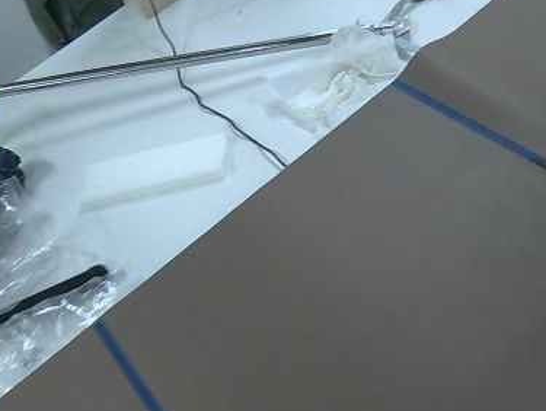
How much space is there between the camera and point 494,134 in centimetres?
63.8

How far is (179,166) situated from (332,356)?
0.44 metres

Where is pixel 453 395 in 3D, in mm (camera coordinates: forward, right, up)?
(497, 137, -145)

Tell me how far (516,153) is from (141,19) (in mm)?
765

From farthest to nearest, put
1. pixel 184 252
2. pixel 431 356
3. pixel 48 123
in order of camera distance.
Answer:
pixel 48 123
pixel 184 252
pixel 431 356

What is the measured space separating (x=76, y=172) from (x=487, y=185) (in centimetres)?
61.1

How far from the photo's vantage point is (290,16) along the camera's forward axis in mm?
1043

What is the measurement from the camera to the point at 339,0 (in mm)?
1027

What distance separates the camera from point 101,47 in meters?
1.18

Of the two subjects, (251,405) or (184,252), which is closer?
(251,405)

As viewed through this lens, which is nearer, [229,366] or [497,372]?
[497,372]

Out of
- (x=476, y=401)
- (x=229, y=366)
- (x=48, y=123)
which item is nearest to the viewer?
(x=476, y=401)

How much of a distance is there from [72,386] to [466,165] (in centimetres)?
41.9

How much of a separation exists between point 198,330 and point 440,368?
8.87 inches

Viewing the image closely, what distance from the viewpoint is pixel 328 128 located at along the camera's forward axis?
0.88 m

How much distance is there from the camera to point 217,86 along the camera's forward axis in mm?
1003

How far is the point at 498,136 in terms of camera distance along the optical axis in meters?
0.64

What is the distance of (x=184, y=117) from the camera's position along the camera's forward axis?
98.6 centimetres

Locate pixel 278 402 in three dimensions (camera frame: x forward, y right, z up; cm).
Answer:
(54.6, 0.4, -16.1)

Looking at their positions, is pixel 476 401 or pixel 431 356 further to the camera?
pixel 431 356

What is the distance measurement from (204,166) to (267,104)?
0.12 meters

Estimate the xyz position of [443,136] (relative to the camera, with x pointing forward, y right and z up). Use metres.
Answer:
(0.659, 0.167, 0.068)

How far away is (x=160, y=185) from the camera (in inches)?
36.03
